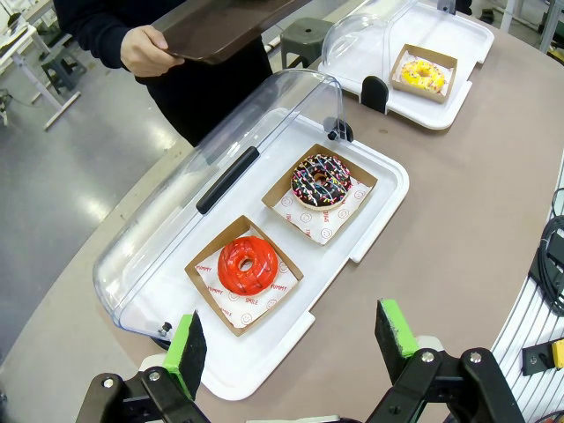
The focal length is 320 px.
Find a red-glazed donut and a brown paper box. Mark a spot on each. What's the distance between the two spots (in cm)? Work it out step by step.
Red-glazed donut: pixel (248, 248), depth ≈ 46.6 cm
Brown paper box: pixel (441, 59), depth ≈ 59.2 cm
Gap across the image ≈ 57.2 cm
Depth gap = 59.2 - 46.6 = 12.6 cm
Straight-line distance = sqrt(gap across the image^2 + depth gap^2) = sqrt(57.2^2 + 12.6^2) = 58.6 cm
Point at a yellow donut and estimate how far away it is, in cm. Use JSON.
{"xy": [419, 74], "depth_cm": 57.2}
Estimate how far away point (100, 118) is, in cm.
226.0
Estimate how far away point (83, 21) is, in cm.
44.5
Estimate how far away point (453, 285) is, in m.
0.428
